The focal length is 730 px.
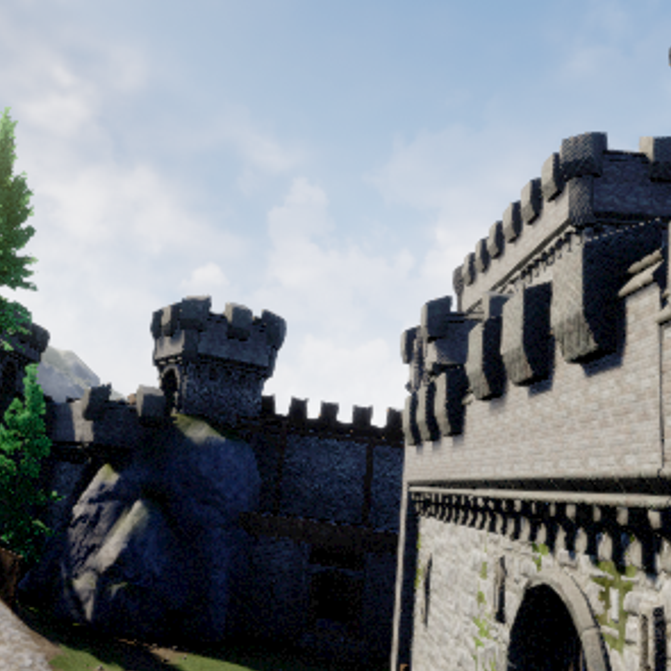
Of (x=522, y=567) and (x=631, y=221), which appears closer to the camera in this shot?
(x=522, y=567)

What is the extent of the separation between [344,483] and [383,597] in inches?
348

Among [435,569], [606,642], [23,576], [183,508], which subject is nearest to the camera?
[606,642]

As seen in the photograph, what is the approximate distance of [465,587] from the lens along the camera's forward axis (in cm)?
2239

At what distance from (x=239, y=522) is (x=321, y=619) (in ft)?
23.8

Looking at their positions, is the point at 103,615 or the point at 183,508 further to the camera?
the point at 183,508

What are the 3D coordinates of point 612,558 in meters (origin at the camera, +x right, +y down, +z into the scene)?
(4.23, 3.54, 13.03)

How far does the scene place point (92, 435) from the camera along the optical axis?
4012 centimetres

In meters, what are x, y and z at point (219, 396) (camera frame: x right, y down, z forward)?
(-7.09, 3.62, 42.68)

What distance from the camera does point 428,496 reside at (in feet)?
88.1

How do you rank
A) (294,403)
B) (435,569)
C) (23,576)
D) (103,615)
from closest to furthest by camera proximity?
(435,569), (103,615), (23,576), (294,403)

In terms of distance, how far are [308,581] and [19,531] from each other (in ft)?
48.2

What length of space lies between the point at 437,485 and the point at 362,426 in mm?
21653

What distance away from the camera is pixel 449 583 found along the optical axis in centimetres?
2430

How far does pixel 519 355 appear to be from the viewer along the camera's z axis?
52.4ft

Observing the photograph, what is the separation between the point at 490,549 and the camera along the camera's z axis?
20206 mm

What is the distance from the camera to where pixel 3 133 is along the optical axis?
93.8 feet

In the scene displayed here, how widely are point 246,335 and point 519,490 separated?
91.7ft

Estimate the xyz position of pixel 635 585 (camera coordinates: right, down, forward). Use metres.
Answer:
(4.38, 3.79, 12.52)

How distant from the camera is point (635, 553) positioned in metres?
12.2

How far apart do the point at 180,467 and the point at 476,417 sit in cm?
2149

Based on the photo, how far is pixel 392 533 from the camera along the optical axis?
124 ft
